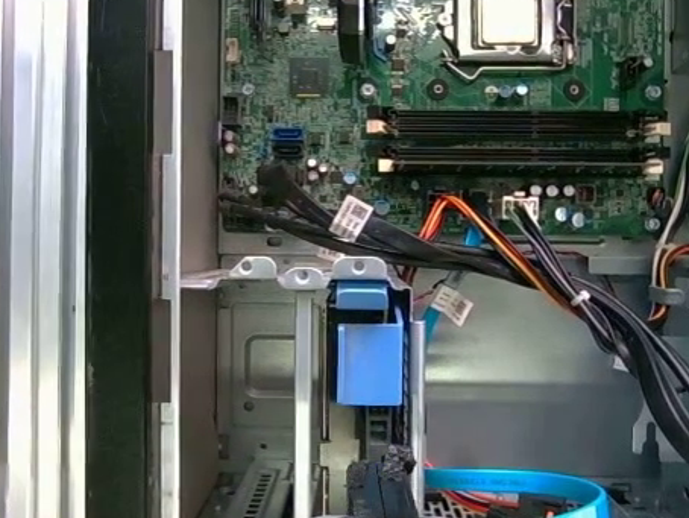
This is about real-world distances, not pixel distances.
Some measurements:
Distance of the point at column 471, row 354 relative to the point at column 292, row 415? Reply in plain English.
0.110 meters
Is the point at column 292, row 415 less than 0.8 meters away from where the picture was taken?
yes
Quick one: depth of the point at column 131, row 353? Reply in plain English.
It's 0.178 meters away.
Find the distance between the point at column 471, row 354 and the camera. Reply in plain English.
Depth: 0.351 meters.
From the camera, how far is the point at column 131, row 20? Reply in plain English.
About 0.176 meters.
